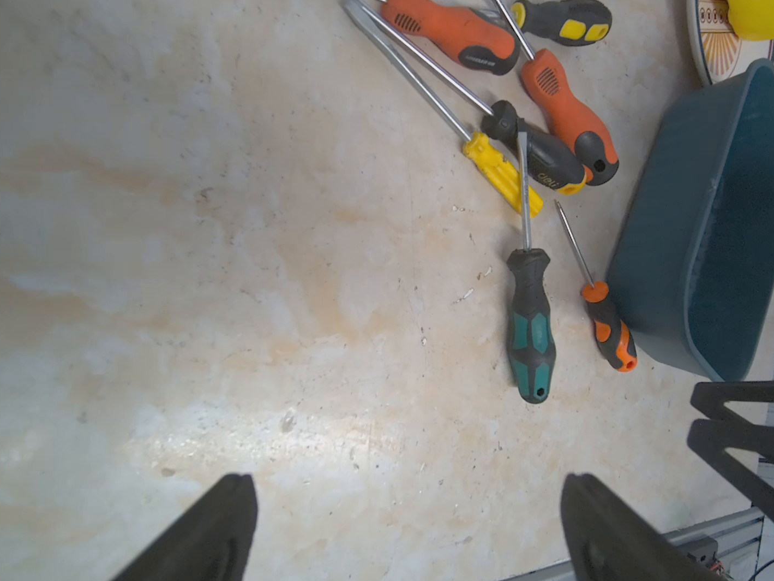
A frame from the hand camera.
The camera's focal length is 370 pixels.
[request] Teleop check — nudging the hand 29 cm forward, would it still be short of the small orange-and-black screwdriver at x=470, y=40? Return JSON.
[reply] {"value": false}
[request] please estimate depth for the teal storage box at x=729, y=140
Answer in cm. Return JSON.
[reply] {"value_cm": 27.0}
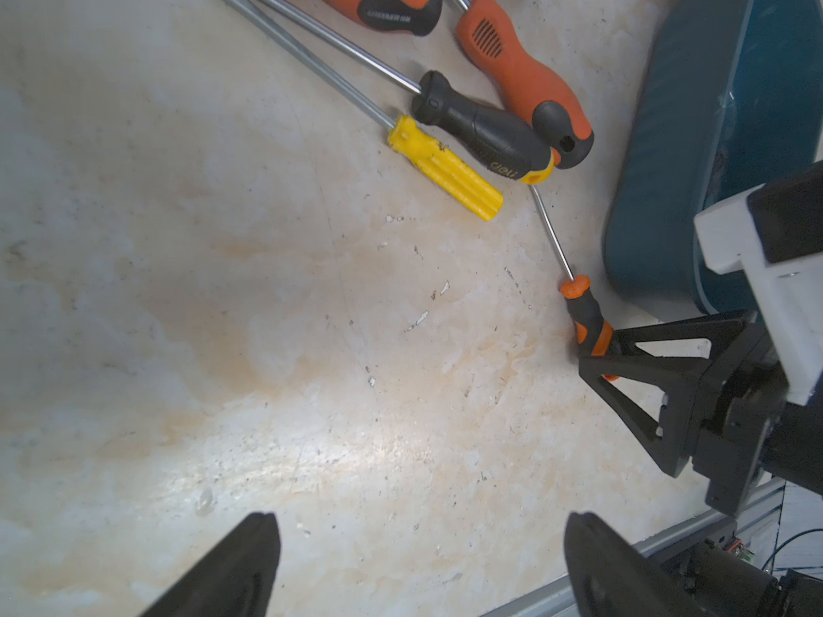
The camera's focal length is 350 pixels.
[request] Teleop check — nudging the hand 7.1 cm forward, would it still be short of the small orange screwdriver at x=593, y=330? Return JSON.
[reply] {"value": true}
[request] please estimate depth for the black-handled screwdriver at x=500, y=140
Answer in cm. Return JSON.
[reply] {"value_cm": 17.8}
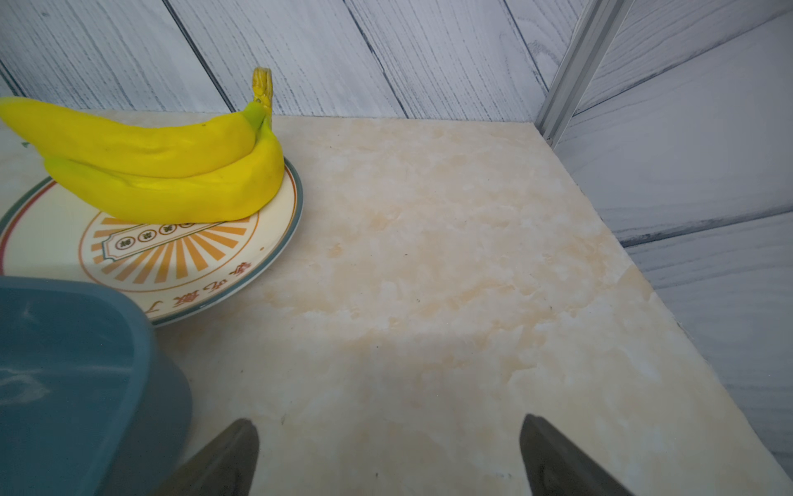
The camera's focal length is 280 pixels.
[request] Teleop check — nudging the hand 8 cm forward, would it still be short of the plate at x=177, y=267? Return JSON.
[reply] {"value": true}
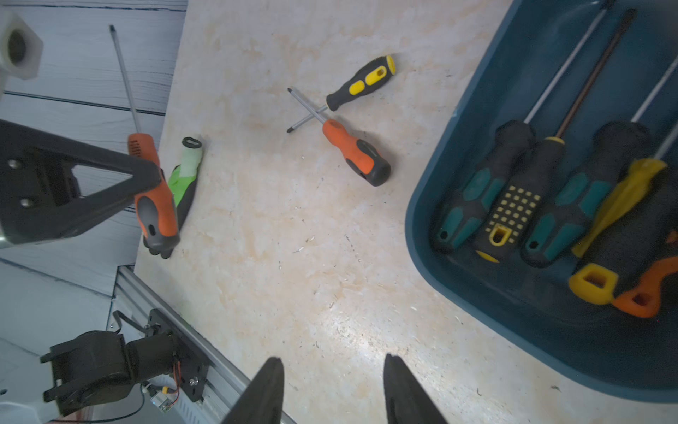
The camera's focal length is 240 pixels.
[request] Teleop check — nudging the hand 40 cm forward, would it still be short of the yellow-dotted black screwdriver at x=375, y=74? Return JSON.
[reply] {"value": false}
